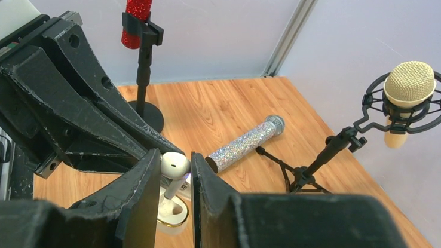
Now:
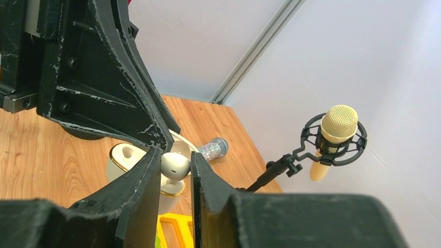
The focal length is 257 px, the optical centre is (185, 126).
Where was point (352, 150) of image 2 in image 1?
[435, 111]
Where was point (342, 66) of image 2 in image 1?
[419, 2]
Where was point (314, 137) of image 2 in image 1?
[380, 102]
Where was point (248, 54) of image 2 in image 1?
[295, 14]
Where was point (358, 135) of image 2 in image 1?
[439, 92]
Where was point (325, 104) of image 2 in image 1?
[401, 56]
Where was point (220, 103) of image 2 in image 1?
[273, 74]
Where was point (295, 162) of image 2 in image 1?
[358, 135]
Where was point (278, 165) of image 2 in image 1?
[337, 140]
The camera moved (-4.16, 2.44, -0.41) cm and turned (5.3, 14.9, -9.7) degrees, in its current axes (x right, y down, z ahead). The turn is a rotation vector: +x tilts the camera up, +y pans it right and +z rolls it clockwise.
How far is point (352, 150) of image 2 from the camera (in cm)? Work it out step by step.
In image 1: (435, 111)
Lens distortion: small
With the camera's turn undone = (435, 111) rotated by (-5.3, -14.9, 9.7) degrees = (328, 165)
Shift in x = 328 - 352 = -24 px
Pixels from centre = 328 - 185 = 143 px
Depth = (focal length * move right - pixels from centre * move ahead) / shift = (257 * (-4.16) - 143 * (-0.41)) / (-24) = (-1069.12 - (-58.63)) / (-24) = -1010.49 / (-24) = 42.1 cm
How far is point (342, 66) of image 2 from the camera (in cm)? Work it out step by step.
In image 1: (419, 2)
Lens distortion: small
With the camera's turn undone = (419, 2) rotated by (-5.3, -14.9, 9.7) degrees = (325, 76)
Shift in x = 325 - 342 = -17 px
Pixels from centre = 325 - 185 = 140 px
Depth = (focal length * move right - pixels from centre * move ahead) / shift = (257 * (-4.16) - 140 * (-0.41)) / (-17) = (-1069.12 - (-57.4)) / (-17) = -1011.72 / (-17) = 59.5 cm
